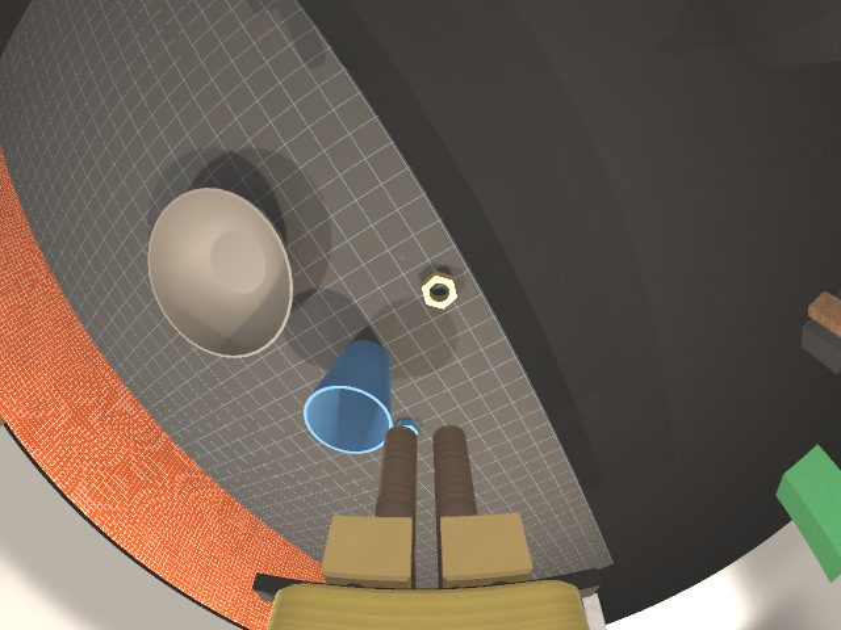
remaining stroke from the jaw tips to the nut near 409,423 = 25.0 cm
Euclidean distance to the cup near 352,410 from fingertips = 26.2 cm
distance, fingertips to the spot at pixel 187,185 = 38.5 cm
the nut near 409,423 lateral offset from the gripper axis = 1.6 cm left
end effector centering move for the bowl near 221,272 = 23.4 cm left, then 0.9 cm up
